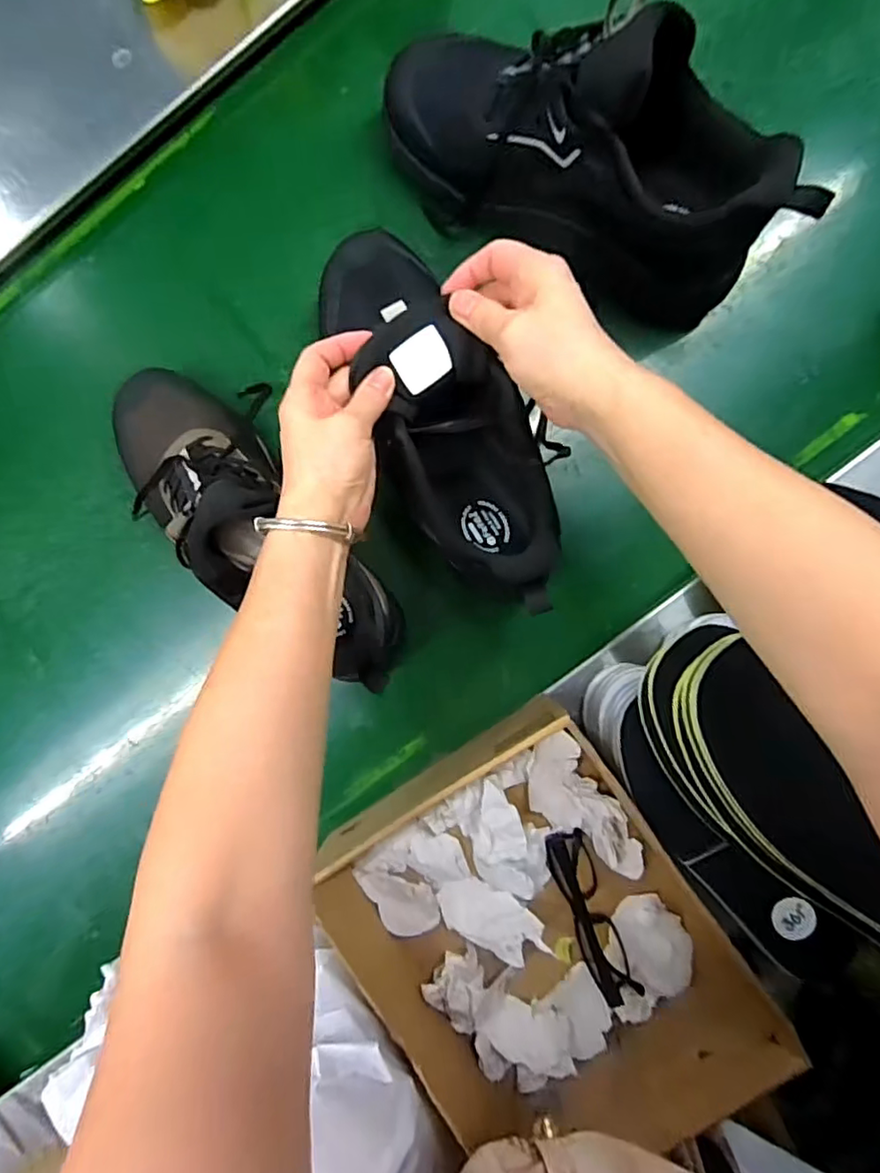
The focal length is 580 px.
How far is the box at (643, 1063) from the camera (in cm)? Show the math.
Opposite edges: (418, 776), (672, 1152)
Physical size: about 33.5 cm
Size in the image = sqrt((672 - 418)^2 + (1152 - 776)^2) = 454 px
Distance = focal length * physical size / size in the image = 580 * 33.5 / 454 = 42.8 cm
